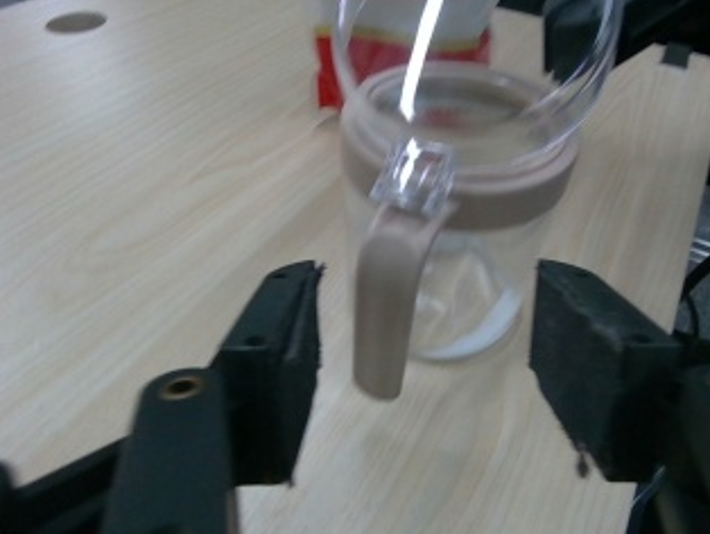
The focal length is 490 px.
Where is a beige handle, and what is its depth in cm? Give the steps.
Pixel: (403, 231)
Edges: (355, 284), (413, 301)
Size in pixels = sqrt((413 - 355)**2 + (301 - 284)**2) = 60 px
Real size ~ 1.7 cm
Distance = focal length * real size / size in pixels = 490 * 1.7 / 60 = 13.9 cm
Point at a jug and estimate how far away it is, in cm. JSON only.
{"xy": [471, 164], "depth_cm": 14.3}
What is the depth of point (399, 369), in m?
0.160
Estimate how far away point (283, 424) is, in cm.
7.6
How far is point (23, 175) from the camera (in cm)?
28.3
